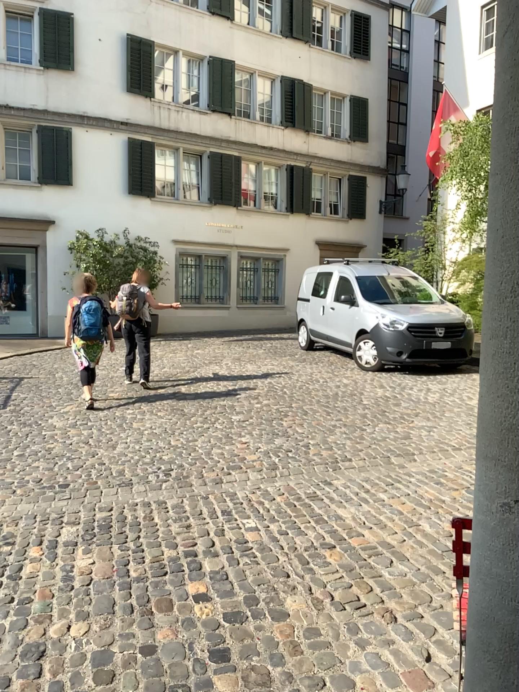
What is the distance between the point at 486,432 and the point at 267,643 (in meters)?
1.62

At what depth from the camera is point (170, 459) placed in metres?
4.74

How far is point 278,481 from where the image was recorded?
14.0 feet

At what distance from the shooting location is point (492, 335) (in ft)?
3.72

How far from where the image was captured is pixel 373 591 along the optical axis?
2.70 m

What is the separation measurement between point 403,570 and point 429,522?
677 millimetres

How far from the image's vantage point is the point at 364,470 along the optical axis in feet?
14.6

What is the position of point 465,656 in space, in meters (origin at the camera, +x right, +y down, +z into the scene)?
(0.43, 0.66, 1.22)

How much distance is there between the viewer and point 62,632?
244cm

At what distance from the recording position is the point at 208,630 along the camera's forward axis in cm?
244

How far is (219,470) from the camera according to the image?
451 centimetres

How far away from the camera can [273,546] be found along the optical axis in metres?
3.23

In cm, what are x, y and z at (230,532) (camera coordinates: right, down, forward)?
(-18, 111, 342)

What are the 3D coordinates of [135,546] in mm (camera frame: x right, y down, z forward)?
(-703, 1132, 3244)

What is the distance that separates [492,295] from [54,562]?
2.77m

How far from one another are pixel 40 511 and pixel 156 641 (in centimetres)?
168
